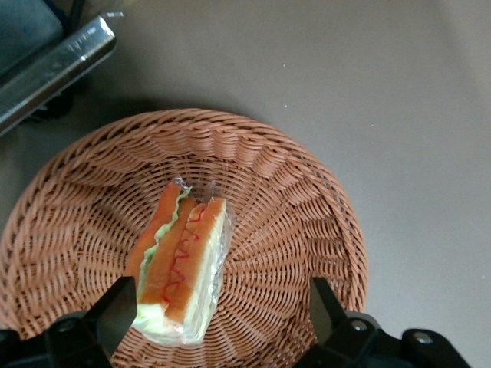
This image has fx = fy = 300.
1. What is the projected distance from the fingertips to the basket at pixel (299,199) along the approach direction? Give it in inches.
Projected onto the approach axis, the distance from the fingertips to the basket at pixel (299,199) comes to 4.2 in.
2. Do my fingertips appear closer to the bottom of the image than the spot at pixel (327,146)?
Yep.
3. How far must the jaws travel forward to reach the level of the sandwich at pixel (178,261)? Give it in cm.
The along-axis distance from the fingertips to the sandwich at pixel (178,261) works out to 1.8 cm.
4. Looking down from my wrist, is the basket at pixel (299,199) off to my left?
Nope
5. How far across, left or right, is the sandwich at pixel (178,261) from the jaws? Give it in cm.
Measured sideways from the fingers, the position of the sandwich at pixel (178,261) is 3.0 cm left.
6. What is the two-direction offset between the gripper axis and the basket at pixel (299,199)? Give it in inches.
To line the gripper up with the basket at pixel (299,199) in its own frame, it should move 2.3 in right and 1.0 in up.
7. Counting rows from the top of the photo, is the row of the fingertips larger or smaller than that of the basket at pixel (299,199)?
The row number is larger for the fingertips.
